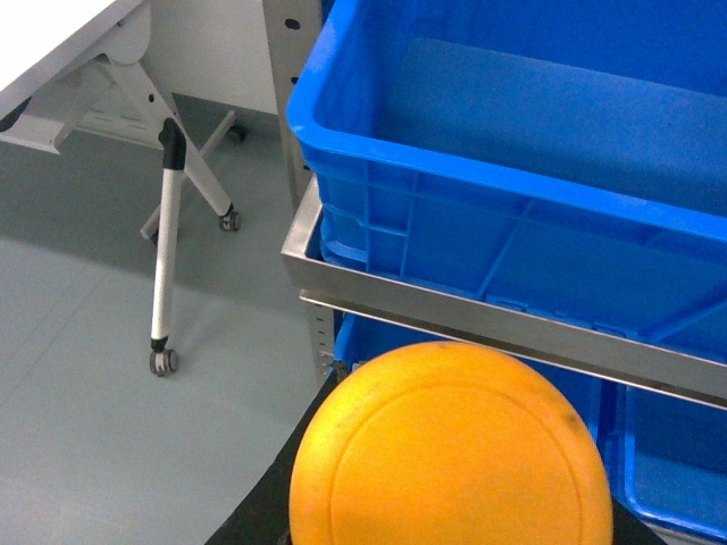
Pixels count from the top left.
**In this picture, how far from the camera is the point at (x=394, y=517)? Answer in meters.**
0.062 meters

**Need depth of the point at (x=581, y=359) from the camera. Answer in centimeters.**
39.7 centimeters

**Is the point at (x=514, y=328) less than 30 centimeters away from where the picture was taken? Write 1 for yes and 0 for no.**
0

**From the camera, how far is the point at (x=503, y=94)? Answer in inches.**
19.3 inches

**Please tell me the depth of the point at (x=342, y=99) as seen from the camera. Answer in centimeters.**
30.7 centimeters

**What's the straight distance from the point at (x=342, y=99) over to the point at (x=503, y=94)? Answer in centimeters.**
25.8 centimeters

